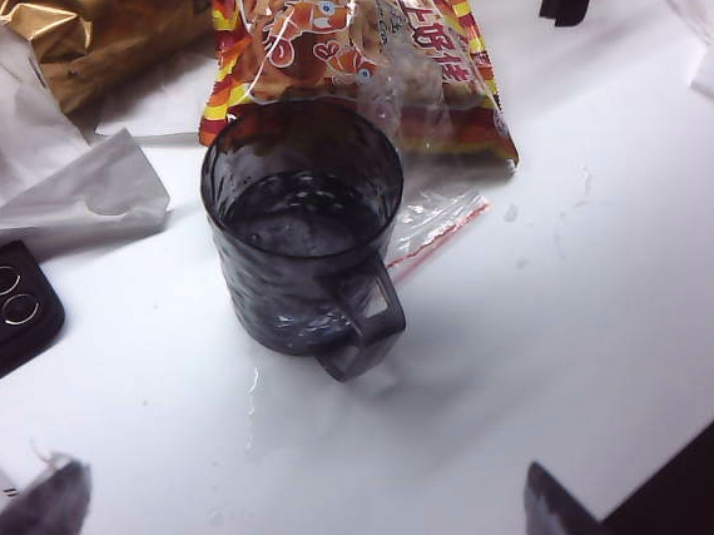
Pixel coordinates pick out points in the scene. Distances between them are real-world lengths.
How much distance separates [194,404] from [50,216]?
118 millimetres

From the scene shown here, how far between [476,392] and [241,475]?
0.116 metres

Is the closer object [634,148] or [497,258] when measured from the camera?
[497,258]

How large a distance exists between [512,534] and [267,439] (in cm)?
11.4

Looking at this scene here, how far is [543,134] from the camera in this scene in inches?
14.40

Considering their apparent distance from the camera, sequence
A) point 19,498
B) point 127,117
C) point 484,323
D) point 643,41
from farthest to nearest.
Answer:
point 643,41, point 127,117, point 484,323, point 19,498

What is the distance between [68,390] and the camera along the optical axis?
26.0 centimetres

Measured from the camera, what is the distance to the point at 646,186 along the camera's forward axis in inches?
13.86

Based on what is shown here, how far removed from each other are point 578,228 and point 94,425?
0.273m

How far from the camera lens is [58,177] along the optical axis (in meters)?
0.270

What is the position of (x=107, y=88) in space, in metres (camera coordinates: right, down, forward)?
(-0.149, -0.107, 0.338)

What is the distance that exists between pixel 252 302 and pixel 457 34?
21.6cm

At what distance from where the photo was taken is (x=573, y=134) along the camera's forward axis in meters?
0.368

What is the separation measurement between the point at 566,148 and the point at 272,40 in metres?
0.196

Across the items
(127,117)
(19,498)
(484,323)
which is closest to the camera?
(19,498)

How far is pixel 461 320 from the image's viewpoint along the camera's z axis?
295 millimetres

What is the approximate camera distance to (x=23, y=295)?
10.64 inches

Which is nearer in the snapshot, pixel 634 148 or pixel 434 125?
pixel 434 125

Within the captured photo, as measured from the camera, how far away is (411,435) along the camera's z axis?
26.4 cm

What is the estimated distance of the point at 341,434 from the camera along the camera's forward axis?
261mm

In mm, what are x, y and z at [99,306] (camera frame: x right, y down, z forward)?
(-127, 19, 282)

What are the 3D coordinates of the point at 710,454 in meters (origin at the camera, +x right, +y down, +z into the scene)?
(0.167, 0.088, 0.272)

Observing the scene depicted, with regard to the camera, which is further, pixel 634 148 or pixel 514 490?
pixel 634 148
